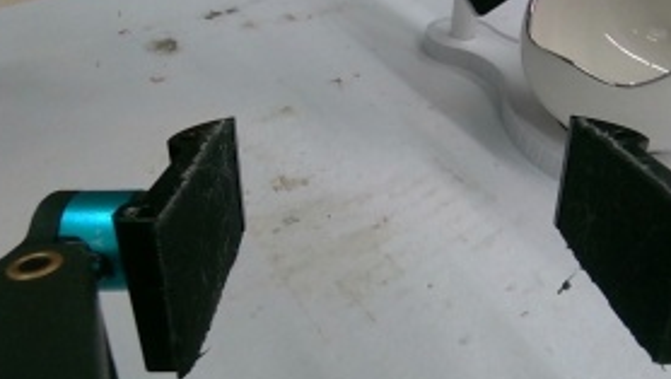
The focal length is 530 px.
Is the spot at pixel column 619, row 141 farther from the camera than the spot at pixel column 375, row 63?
no
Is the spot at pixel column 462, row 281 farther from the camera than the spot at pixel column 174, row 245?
yes
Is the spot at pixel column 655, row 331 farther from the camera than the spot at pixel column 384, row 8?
no
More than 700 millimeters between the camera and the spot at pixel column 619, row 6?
no
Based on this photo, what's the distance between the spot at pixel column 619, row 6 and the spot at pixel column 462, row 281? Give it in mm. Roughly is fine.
210
